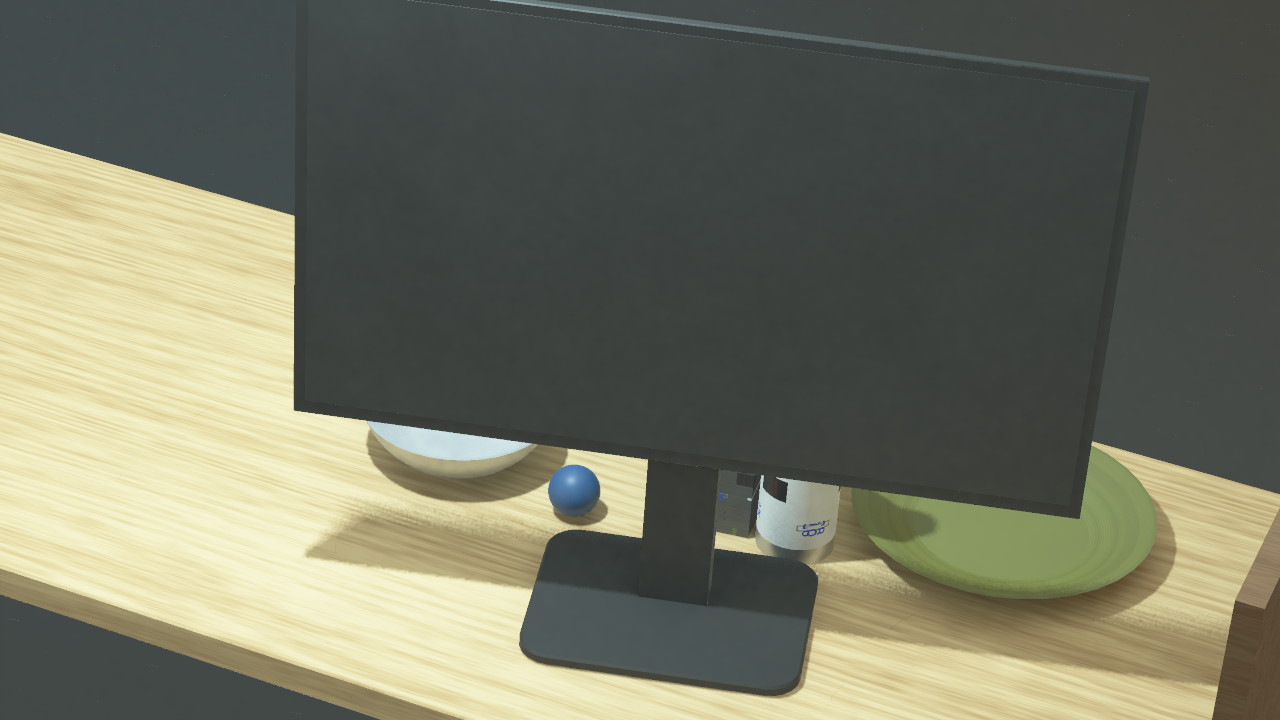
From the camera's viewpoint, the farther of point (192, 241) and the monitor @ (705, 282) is point (192, 241).
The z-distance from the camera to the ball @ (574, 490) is two hundred eighty centimetres.
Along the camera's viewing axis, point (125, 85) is four hundred seventy-two centimetres out.
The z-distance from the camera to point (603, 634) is two hundred sixty-nine centimetres.
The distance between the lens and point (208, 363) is two hundred ninety-nine centimetres.
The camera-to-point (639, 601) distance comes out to two hundred seventy-three centimetres.
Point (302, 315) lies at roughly two hundred sixty-two centimetres from the camera.
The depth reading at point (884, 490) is two hundred sixty-three centimetres.
